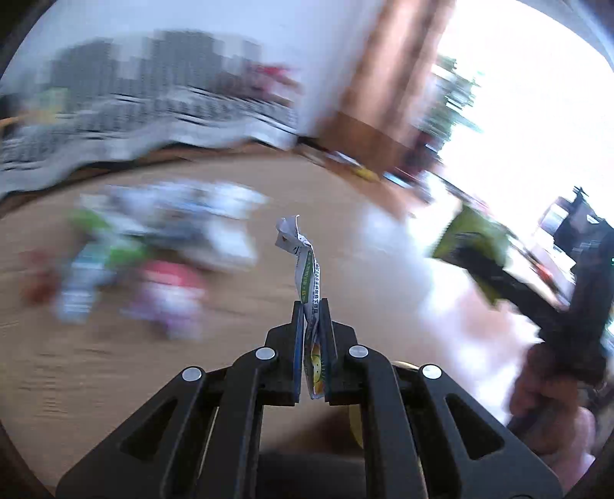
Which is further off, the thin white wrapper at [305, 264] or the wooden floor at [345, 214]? The farther one is the wooden floor.
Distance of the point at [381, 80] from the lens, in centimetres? 170.5 cm or so.
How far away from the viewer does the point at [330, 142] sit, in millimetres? About 2218 mm.
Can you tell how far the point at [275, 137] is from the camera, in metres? Looks like 1.129 m.
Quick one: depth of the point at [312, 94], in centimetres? That's 189.4 cm.
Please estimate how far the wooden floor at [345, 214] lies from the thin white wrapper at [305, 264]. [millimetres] Straight line: 386 mm.
